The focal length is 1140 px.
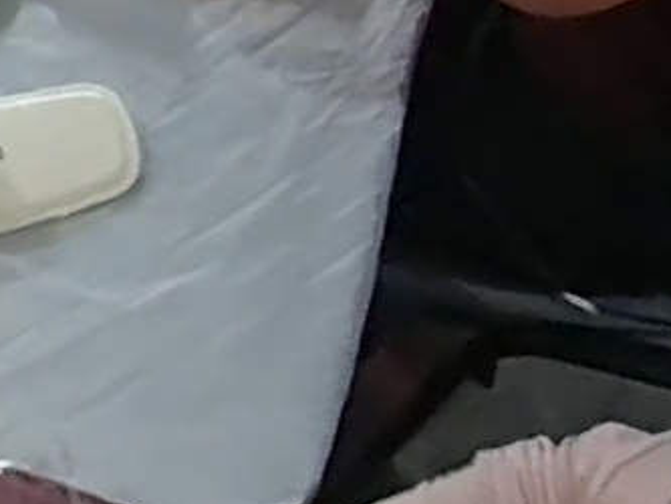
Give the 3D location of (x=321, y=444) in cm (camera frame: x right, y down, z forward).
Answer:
(-0.8, 9.8, 60.0)

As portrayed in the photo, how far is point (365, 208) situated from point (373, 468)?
0.638m

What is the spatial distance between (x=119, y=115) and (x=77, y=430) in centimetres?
19.2

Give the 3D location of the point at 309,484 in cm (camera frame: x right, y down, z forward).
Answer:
(-1.4, 11.5, 58.3)

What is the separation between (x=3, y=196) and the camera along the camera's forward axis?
0.631 meters

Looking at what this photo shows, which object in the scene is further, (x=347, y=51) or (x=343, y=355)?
(x=347, y=51)

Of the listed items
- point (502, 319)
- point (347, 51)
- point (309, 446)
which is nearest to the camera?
point (309, 446)

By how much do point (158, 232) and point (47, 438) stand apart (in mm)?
132

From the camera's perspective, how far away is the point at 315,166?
683 mm

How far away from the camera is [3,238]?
0.624 metres

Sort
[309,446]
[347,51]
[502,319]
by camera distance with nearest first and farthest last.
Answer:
1. [309,446]
2. [347,51]
3. [502,319]

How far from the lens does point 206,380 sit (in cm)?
60.4

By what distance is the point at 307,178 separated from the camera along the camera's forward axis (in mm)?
679

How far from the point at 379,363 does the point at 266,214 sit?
565 millimetres

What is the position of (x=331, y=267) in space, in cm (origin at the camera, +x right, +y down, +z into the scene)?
(-0.3, 0.8, 65.1)

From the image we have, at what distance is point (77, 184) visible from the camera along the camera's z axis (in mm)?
645

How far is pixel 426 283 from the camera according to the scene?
2.848 ft

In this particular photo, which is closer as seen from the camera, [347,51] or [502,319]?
[347,51]

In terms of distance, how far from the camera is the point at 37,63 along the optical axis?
2.278 feet

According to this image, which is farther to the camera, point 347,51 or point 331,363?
point 347,51

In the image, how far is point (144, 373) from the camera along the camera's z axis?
0.598 m

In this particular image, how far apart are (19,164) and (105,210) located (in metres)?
0.057

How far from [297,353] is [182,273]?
0.077 metres
